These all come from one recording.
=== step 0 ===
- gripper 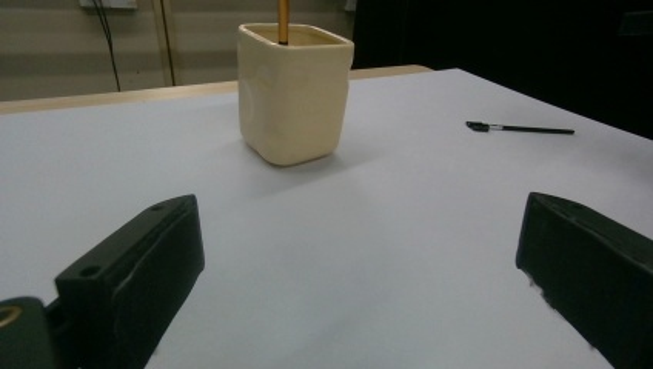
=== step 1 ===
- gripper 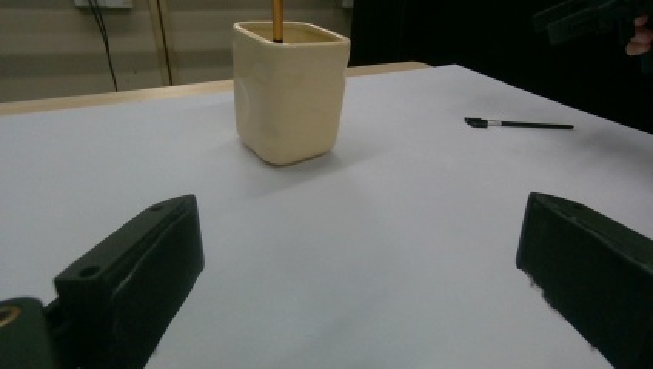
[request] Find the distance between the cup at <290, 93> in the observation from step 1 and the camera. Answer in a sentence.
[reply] The camera is 0.265 m from the cup at <290, 93> in the observation from step 1.
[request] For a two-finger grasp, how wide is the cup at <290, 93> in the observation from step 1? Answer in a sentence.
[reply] I'd say 0.098 m.
